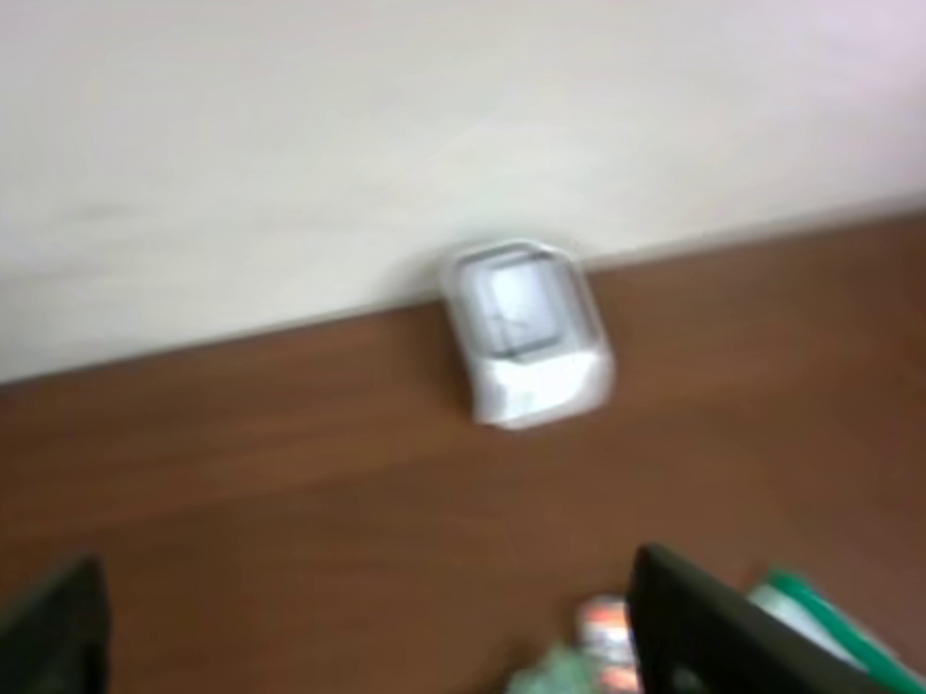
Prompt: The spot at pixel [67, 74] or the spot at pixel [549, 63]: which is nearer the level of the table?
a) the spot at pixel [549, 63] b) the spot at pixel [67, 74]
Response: a

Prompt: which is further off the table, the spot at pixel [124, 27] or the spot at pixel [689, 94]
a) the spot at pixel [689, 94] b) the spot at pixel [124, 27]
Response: b

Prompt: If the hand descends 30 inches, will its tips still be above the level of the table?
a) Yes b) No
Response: b

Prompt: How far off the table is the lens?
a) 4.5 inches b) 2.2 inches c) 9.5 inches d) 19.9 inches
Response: d

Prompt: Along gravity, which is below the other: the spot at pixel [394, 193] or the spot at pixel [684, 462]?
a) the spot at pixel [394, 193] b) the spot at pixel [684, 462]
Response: b

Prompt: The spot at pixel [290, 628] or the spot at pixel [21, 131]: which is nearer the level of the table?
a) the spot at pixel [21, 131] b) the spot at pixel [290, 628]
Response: b

